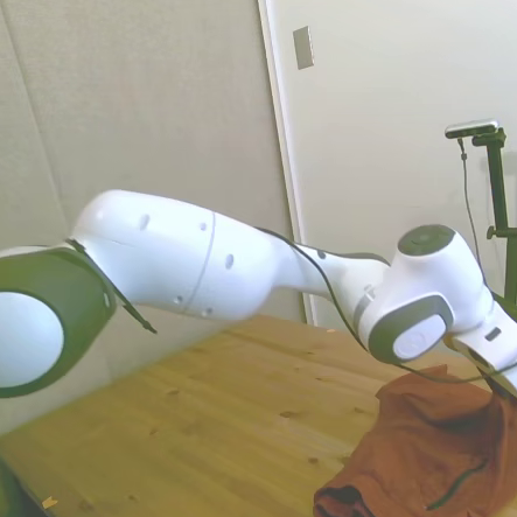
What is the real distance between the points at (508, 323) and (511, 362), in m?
0.047
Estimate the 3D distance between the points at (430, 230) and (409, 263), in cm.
4.9
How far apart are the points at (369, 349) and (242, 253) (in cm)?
20.6
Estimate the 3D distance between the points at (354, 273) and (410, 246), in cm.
10.4
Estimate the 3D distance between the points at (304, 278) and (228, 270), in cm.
18.2
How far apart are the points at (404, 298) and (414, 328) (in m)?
0.037
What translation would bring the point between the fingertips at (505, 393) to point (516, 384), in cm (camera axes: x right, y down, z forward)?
-4.9, -5.6, -16.0
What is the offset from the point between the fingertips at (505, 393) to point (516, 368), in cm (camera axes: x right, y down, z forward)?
-5.0, -7.7, -16.2
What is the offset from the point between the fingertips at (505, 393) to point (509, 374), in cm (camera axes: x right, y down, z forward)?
-5.9, -7.0, -16.3
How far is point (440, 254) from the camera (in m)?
0.529
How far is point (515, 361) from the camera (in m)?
0.573
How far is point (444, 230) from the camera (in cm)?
54.1
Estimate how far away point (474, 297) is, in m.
0.569
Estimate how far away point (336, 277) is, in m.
0.626
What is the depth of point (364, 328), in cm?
54.8
